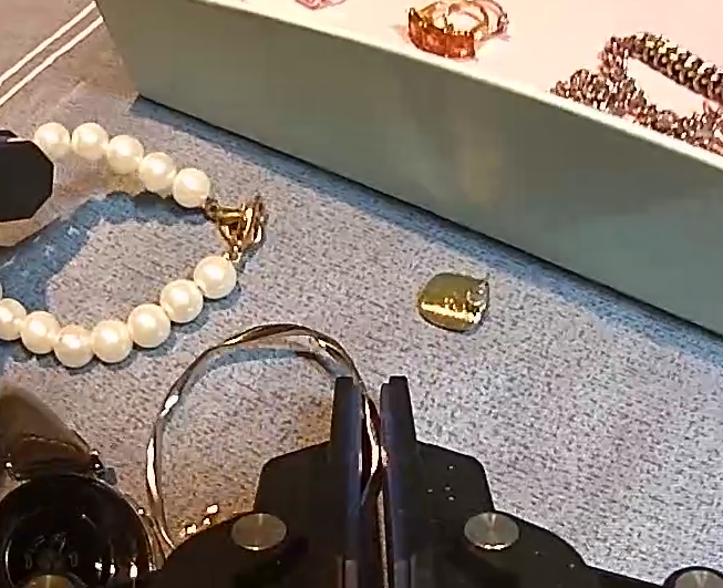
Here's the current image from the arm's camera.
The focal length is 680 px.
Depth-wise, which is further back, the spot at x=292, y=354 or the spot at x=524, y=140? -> The farther one is the spot at x=292, y=354.
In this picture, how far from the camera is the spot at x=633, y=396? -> About 133 millimetres.
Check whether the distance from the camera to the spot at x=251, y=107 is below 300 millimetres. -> yes
